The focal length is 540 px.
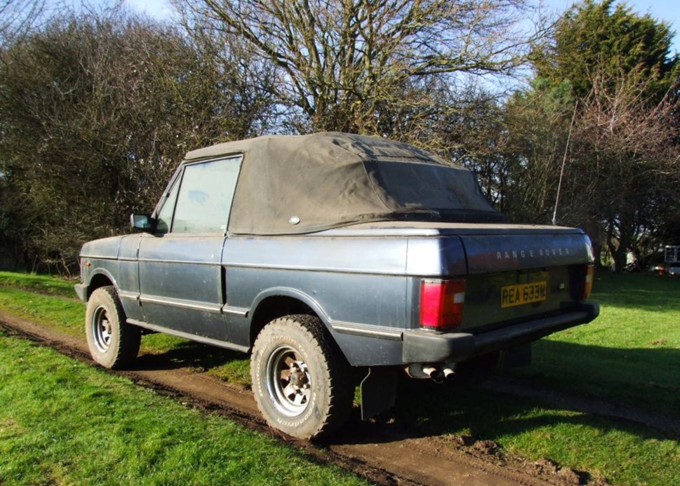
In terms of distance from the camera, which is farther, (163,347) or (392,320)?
(163,347)

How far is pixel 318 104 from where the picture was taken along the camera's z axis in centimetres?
1290

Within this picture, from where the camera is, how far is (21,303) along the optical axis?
9828 mm

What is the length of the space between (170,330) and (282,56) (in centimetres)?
1017

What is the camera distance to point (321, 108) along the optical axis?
12.8 metres

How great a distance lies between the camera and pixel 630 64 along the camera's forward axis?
76.6 ft

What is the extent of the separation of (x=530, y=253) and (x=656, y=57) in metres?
26.0

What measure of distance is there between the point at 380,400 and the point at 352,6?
463 inches

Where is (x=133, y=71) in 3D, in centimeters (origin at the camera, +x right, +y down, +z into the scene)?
(-473, -392, 1226)

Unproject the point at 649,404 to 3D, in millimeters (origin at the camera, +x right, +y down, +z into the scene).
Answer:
(2633, 1376, 4562)

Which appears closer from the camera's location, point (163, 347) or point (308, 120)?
point (163, 347)

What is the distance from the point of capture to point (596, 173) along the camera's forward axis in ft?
54.5

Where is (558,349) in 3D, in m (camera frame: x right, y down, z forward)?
(2.70, 1.32, 6.61)

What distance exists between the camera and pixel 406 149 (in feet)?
16.0

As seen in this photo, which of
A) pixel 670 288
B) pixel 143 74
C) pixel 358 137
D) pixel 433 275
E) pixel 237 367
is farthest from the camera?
pixel 670 288

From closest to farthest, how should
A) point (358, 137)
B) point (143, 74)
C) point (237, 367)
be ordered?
point (358, 137) → point (237, 367) → point (143, 74)

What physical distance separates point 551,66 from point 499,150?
2370 mm

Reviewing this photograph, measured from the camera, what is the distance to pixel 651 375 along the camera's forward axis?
215 inches

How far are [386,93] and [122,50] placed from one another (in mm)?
6690

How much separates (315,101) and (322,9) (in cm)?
222

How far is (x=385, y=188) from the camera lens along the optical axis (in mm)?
4176

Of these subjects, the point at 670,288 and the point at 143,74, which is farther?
the point at 670,288

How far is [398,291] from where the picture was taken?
3168 mm
